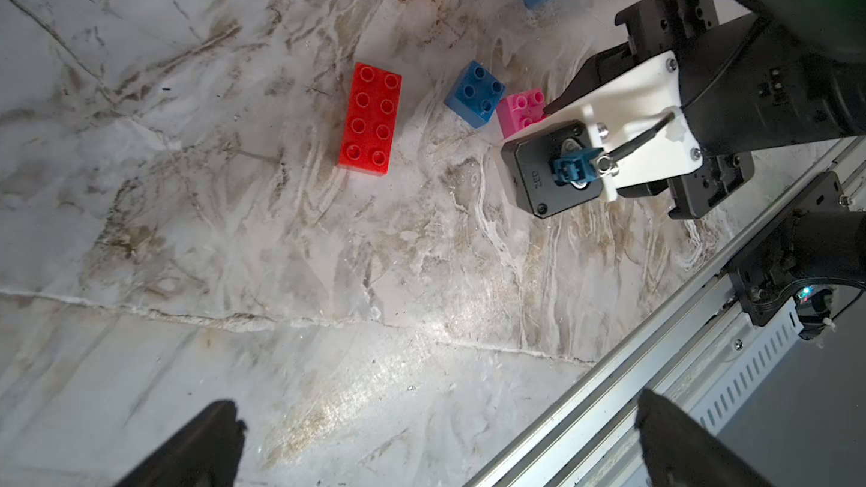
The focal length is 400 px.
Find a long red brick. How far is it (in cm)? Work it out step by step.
Pixel: (369, 118)
Endpoints: (362, 171), (380, 68)
Size in the image = √((380 - 362)² + (171 - 68)²) = 105 px
Real size ≈ 6.5 cm
Distance from the camera = focal length × real size / size in the image = 400 × 6.5 / 105 = 24.8 cm
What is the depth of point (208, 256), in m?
0.241
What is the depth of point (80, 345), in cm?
21.6
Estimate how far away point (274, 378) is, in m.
0.249
